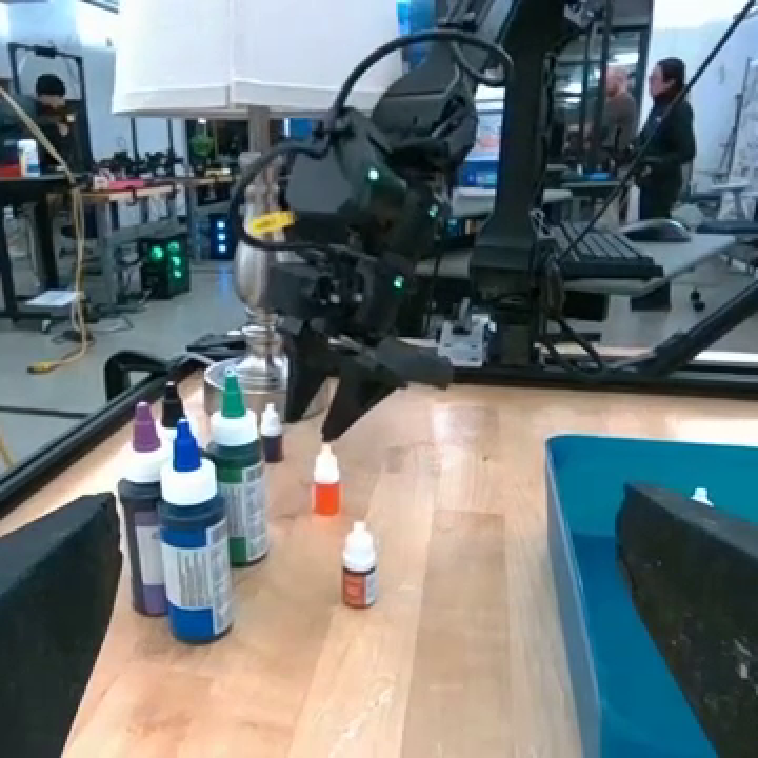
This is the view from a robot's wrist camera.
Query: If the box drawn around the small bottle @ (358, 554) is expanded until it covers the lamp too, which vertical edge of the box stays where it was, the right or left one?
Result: Right.
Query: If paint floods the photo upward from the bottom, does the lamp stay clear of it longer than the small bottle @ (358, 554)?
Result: Yes.
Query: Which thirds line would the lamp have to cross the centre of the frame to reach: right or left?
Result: Right.
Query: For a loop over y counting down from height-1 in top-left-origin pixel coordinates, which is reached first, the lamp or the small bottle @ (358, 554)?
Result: The small bottle.
